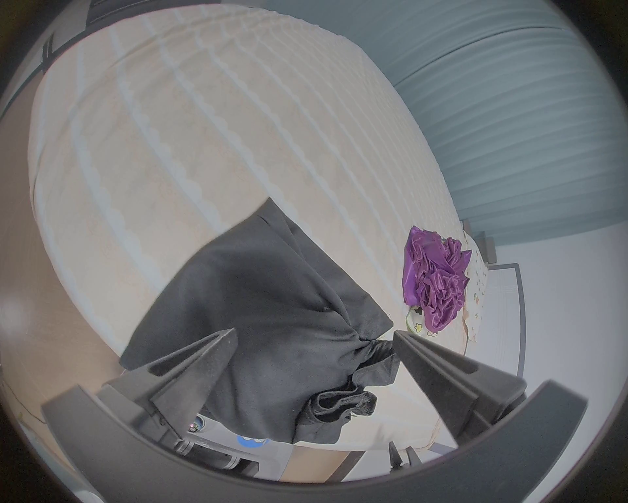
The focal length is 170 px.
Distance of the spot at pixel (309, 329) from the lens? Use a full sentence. In camera coordinates, the spot at pixel (309, 329) has a depth of 17.6cm.
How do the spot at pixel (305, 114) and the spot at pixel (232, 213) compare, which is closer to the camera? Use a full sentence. Looking at the spot at pixel (305, 114) and the spot at pixel (232, 213), the camera sits closer to the spot at pixel (232, 213).
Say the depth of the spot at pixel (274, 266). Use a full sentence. Along the camera's viewing axis, the spot at pixel (274, 266) is 16.4cm out.
